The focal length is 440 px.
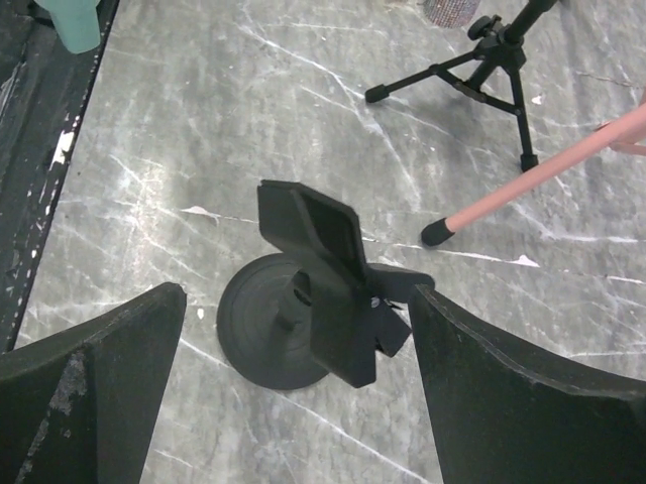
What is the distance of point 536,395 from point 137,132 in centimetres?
39.2

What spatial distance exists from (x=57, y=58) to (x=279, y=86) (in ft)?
0.67

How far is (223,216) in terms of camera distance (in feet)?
1.24

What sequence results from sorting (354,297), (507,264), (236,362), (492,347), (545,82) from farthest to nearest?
(545,82)
(507,264)
(236,362)
(354,297)
(492,347)

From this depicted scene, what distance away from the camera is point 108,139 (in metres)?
0.38

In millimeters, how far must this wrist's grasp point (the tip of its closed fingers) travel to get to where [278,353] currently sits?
212

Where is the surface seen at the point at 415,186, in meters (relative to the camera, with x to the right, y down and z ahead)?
(0.086, -0.053, 0.414)

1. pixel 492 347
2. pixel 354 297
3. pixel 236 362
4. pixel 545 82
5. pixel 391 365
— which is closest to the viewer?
pixel 492 347

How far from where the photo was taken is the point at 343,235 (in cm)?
14.0

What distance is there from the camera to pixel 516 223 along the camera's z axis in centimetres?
42.1

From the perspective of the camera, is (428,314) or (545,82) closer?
(428,314)

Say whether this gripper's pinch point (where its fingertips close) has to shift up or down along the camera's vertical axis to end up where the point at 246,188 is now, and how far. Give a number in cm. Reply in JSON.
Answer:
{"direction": "up", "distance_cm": 6.6}

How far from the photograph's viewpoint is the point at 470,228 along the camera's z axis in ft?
1.35

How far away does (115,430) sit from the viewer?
0.329 feet

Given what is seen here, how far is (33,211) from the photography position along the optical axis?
35.1cm

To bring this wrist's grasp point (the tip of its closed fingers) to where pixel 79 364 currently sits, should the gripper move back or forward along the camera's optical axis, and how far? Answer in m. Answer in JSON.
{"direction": "back", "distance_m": 0.064}

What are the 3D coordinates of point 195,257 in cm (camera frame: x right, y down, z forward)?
(-10.7, 1.3, 36.4)

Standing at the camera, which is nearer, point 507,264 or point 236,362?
point 236,362

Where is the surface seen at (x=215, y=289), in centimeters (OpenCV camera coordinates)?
(-8.9, 4.0, 36.0)

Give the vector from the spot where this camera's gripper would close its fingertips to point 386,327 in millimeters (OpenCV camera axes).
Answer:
(33, 13, 11)

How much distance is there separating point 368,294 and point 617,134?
0.804 feet

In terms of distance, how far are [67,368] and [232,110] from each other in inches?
14.03

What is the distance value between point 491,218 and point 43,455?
15.97 inches

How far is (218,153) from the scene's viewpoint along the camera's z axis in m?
0.39

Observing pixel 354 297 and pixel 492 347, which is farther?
pixel 354 297

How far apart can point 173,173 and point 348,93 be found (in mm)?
185

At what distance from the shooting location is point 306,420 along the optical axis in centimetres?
34.5
